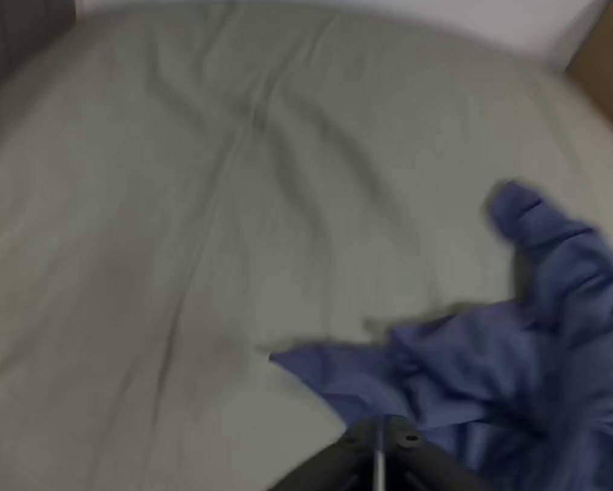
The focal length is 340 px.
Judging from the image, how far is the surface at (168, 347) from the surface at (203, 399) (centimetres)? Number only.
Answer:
4.1
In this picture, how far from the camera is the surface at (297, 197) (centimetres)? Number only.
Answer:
29.1
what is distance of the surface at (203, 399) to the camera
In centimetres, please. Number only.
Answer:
19.4
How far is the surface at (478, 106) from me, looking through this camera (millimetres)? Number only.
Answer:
441
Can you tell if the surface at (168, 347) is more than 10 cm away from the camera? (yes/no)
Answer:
yes
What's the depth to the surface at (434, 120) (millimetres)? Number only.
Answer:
393
